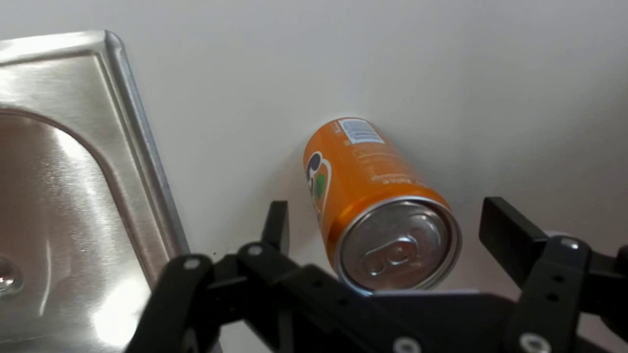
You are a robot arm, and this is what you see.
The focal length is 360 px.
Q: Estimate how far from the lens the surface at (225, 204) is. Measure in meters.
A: 0.243 meters.
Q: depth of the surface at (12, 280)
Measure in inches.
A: 9.7 inches.
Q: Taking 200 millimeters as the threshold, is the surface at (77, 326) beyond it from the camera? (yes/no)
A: Yes.
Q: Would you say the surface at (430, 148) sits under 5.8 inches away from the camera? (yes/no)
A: No.
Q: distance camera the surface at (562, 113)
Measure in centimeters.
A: 24.8 centimeters.
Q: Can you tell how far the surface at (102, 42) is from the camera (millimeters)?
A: 188 millimeters.
